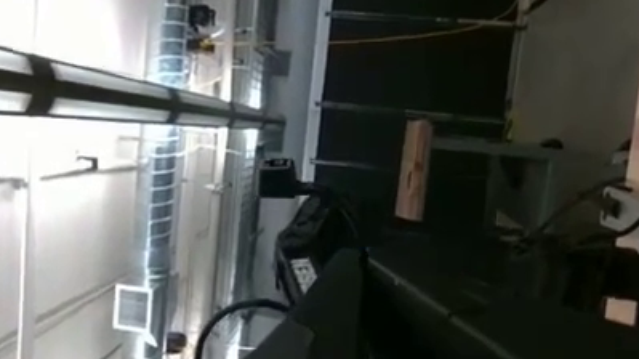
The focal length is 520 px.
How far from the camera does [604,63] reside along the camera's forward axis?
2823 mm

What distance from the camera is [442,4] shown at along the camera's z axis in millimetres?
4458

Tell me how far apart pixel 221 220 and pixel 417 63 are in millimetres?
2308

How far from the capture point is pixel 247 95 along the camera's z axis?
493.6 centimetres

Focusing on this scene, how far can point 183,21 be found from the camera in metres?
4.346

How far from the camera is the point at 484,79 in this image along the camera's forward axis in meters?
4.466

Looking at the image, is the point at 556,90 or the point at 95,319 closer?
the point at 556,90

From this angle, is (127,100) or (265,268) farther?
(265,268)

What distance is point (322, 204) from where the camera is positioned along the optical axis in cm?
61.3

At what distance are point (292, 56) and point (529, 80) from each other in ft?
6.855

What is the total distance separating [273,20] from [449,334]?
505.7cm

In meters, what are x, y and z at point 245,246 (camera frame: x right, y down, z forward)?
(-0.751, 0.674, 5.258)

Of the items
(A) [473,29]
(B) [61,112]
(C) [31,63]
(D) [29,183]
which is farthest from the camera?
(A) [473,29]

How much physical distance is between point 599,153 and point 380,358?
3095 mm

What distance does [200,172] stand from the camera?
4788 mm

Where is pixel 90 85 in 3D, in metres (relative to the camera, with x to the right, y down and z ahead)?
(-0.917, -0.374, 2.052)

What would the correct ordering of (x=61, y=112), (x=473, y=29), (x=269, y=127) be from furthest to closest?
(x=269, y=127), (x=473, y=29), (x=61, y=112)

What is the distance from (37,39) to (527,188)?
290.7 centimetres

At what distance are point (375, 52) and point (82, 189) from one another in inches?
105.82

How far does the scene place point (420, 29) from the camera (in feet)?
14.840

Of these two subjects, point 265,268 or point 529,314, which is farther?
point 265,268

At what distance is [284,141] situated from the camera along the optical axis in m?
4.992

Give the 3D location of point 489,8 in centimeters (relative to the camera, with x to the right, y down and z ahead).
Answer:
(142.5, -143.5, 438.3)
